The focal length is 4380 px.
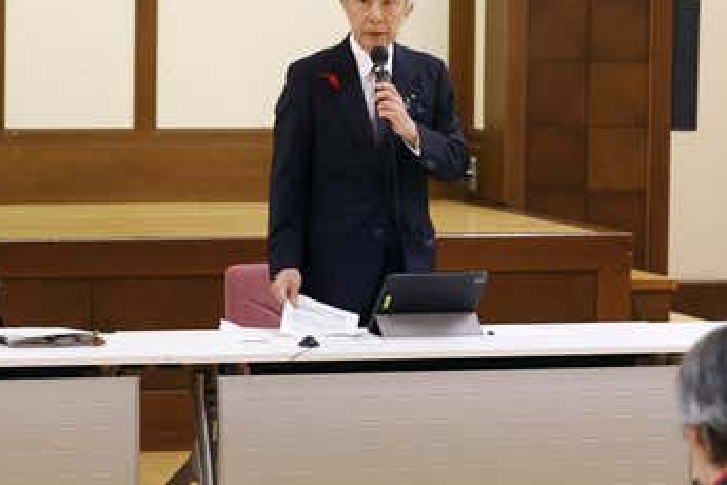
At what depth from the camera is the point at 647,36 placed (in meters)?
17.0

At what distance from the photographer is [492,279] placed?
14.8m

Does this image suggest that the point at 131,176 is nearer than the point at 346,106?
No

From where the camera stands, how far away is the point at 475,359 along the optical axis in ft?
34.4

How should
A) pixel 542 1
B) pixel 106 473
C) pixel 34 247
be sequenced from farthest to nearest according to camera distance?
pixel 542 1 > pixel 34 247 > pixel 106 473

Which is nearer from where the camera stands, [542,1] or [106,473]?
[106,473]

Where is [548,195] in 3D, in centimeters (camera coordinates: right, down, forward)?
(72, -18, 1703)

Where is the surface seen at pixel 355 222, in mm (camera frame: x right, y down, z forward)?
(-21, -50, 10836)

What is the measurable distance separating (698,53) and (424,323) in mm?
7911

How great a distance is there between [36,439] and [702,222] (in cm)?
1066

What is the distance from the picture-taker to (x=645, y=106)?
17110 millimetres

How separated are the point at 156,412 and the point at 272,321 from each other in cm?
359

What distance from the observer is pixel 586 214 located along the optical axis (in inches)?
673

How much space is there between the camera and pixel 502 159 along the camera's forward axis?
1696cm

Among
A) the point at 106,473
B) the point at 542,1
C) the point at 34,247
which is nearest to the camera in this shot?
the point at 106,473

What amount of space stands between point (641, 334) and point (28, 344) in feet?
5.29

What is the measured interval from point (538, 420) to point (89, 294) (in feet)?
14.2

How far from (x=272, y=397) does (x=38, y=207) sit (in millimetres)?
6910

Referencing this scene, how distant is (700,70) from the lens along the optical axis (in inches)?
792

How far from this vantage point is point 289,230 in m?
10.8

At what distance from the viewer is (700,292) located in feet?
66.1

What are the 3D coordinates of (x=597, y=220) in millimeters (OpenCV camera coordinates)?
(915, -87, 17134)

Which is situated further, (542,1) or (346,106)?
(542,1)
